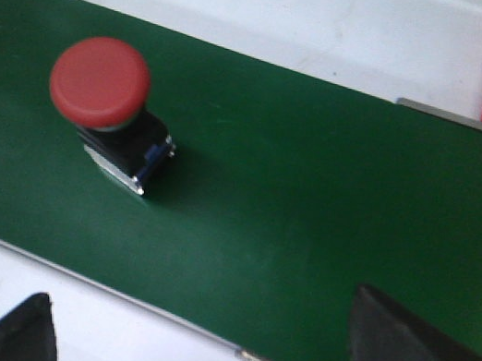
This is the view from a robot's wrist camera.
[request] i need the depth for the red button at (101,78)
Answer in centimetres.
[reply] 16.7 cm
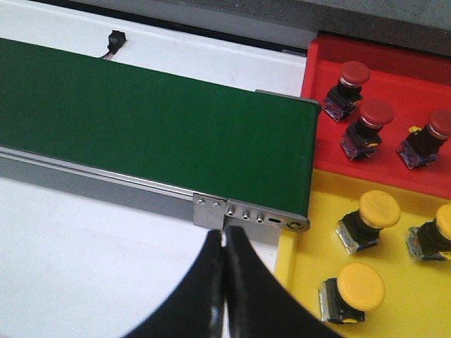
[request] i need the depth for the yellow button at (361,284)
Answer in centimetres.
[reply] 28.2 cm
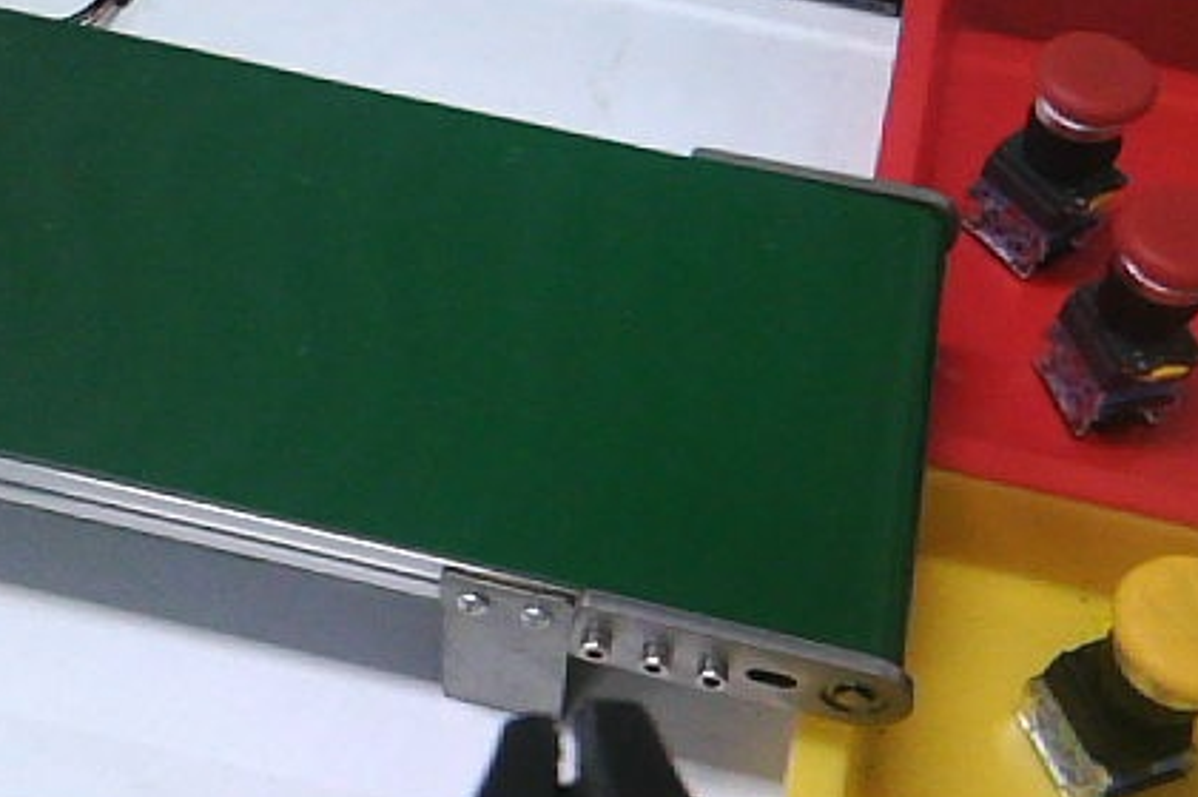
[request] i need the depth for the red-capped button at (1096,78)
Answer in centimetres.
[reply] 42.7 cm
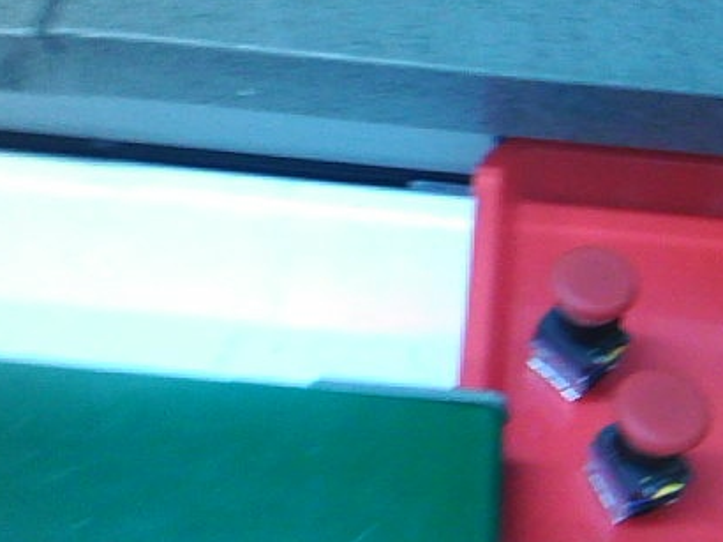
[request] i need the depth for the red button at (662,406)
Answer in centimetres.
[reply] 34.2 cm
